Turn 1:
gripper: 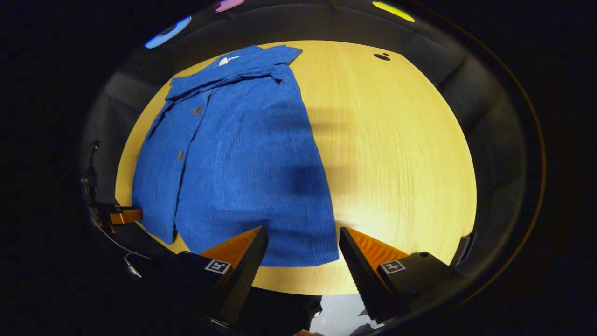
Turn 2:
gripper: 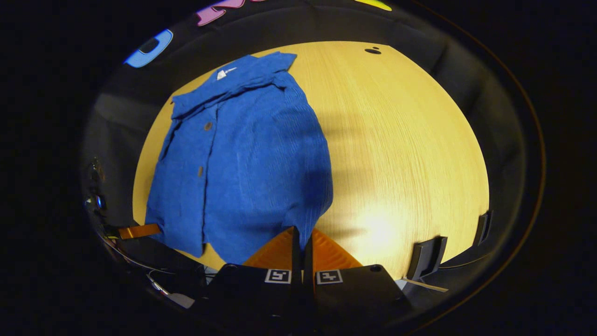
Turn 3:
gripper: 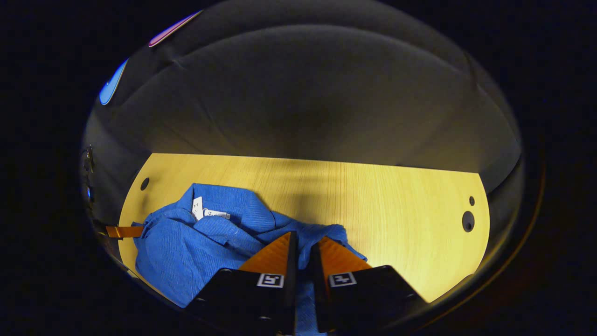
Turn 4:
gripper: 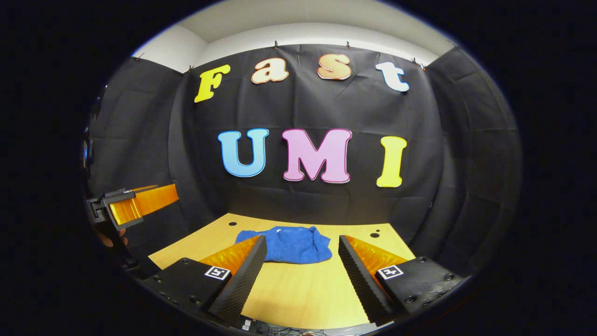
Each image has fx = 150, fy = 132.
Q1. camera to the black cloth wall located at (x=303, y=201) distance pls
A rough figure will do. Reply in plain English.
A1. I'd estimate 85 centimetres.

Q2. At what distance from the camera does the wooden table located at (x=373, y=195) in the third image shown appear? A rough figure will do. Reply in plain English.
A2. Its depth is about 21 centimetres.

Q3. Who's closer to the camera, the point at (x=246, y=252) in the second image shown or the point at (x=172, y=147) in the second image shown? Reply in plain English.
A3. The closer one is the point at (x=246, y=252) in the second image shown.

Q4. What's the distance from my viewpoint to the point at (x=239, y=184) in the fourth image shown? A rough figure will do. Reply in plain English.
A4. Depth: 91 centimetres.

